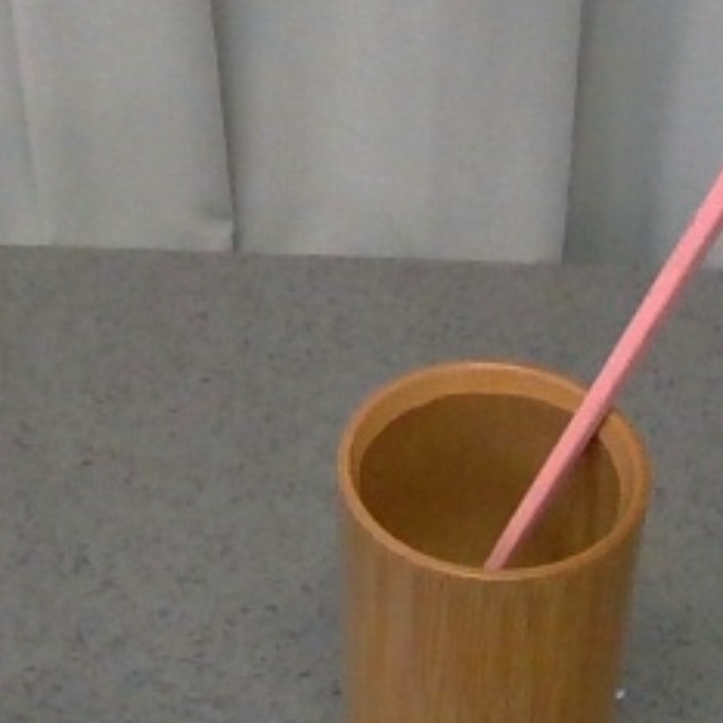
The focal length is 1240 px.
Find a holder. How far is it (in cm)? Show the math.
Pixel: (491, 643)
Endpoints: (345, 623), (622, 623)
Size in the image = 622 - 345 = 277 px
True size ≈ 7.2 cm
Depth = focal length * true size / size in the image = 1240 * 7.2 / 277 = 32.2 cm
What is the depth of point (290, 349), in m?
0.569
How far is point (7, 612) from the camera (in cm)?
44.0
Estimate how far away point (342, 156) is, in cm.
62.1
